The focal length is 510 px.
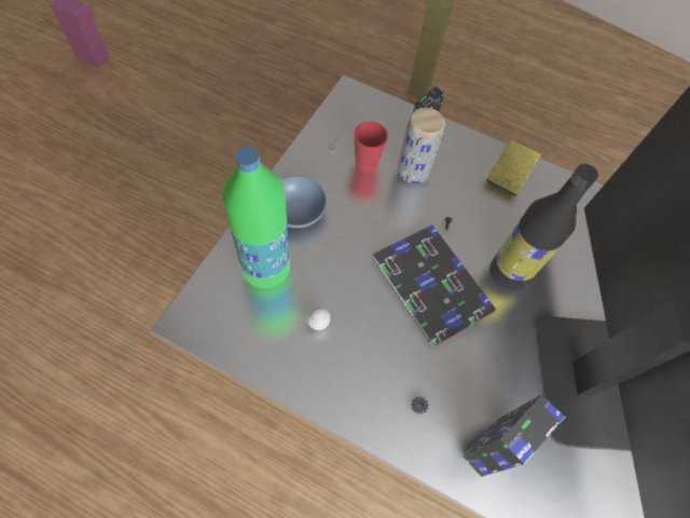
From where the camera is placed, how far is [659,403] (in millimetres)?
674

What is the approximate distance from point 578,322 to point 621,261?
0.16m

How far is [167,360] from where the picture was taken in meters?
1.71

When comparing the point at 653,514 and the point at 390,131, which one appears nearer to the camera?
the point at 653,514

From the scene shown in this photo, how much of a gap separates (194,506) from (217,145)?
138.3 centimetres

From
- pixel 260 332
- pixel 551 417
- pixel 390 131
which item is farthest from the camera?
pixel 390 131

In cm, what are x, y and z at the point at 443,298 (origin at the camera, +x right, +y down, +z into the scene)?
(17.6, 7.0, 90.2)

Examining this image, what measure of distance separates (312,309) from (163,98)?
70.03 inches

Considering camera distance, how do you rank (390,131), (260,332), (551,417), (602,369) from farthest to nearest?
(390,131)
(260,332)
(602,369)
(551,417)

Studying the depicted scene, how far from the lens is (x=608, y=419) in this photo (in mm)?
822

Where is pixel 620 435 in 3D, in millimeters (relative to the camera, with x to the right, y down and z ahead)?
(441, 282, 811)

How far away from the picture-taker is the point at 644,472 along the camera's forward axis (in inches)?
27.30

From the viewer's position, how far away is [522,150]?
3.447 feet

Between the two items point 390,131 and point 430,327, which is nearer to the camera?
point 430,327

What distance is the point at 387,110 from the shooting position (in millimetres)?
1120

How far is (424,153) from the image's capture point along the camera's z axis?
94.2cm

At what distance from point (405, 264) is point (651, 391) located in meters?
0.42

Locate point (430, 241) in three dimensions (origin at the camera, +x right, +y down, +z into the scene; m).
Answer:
(0.162, -0.034, 0.956)

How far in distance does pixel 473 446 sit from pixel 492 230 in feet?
1.35

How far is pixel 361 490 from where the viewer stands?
5.129 feet

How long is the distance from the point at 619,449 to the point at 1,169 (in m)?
2.28

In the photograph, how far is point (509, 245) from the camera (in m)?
0.85

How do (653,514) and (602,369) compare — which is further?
(602,369)
